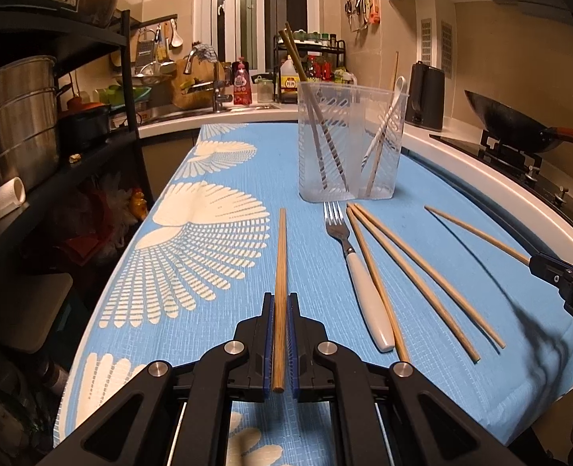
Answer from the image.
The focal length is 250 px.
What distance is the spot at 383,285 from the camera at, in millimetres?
Approximately 194 mm.
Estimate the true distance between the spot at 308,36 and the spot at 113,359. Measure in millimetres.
Approximately 1504 mm.
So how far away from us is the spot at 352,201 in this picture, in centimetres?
Approximately 32.7 cm.
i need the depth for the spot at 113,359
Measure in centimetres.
Approximately 12.3 cm.
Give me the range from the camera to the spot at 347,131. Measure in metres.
Approximately 0.283 m.
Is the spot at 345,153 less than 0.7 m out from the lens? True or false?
True.
